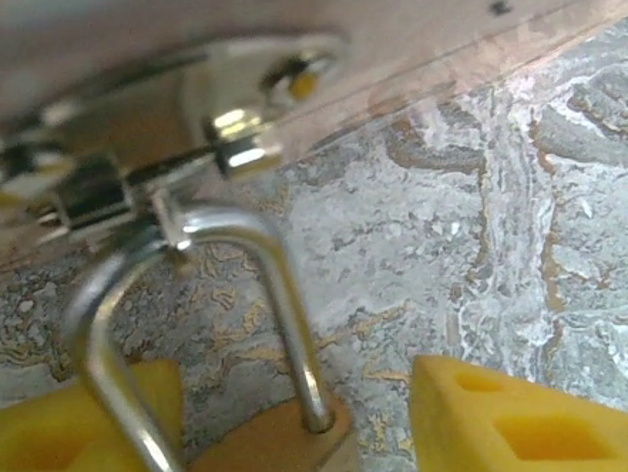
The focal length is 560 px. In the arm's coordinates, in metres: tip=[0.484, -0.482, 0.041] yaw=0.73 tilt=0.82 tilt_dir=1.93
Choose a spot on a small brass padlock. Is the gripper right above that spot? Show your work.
Small brass padlock: at (288, 462)
Where the gripper would land: (286, 384)
Gap right in the picture: about -0.001 m
Gap up in the picture: about -0.011 m
Picture right, in the arm's axes = (cos(yaw), sin(yaw)) = (cos(0.73), sin(0.73)) = (0.745, 0.667)
Picture up, in the arm's axes = (-sin(yaw), cos(yaw)) = (-0.667, 0.745)
Move = gap right * picture right + gap up * picture up = -0.001 * (0.745, 0.667) + (-0.011) * (-0.667, 0.745) = (0.007, -0.009) m
New position = tip + move = (0.484, -0.482) + (0.007, -0.009) = (0.491, -0.491) m
Length of the move = sqrt(0.007^2 + (-0.009)^2) = 0.011 m
Lined up (within 0.02 m)? 0.011 < 0.02, so yes
